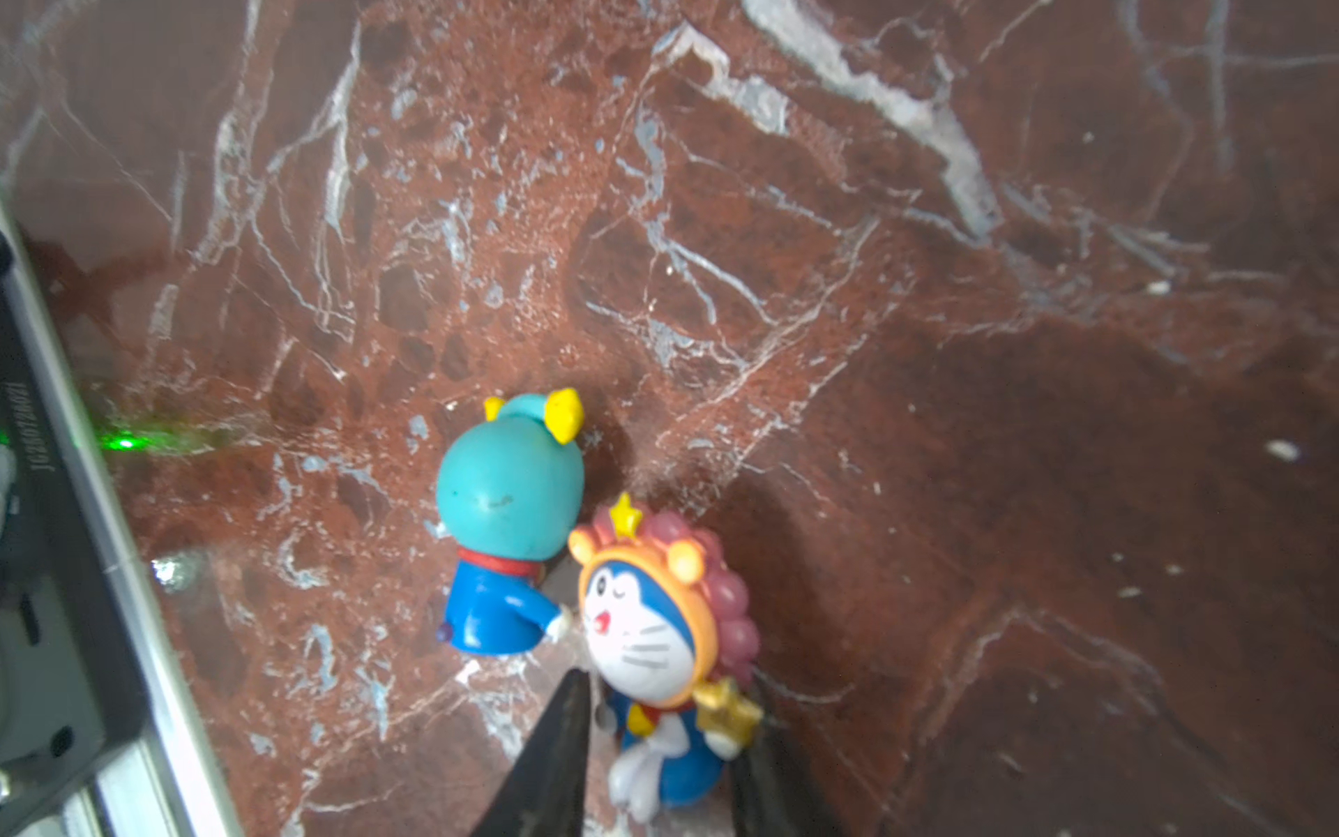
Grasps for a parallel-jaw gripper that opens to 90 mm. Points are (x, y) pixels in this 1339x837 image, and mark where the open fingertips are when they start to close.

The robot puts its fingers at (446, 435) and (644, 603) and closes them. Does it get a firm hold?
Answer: Yes

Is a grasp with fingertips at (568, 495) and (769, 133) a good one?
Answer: No

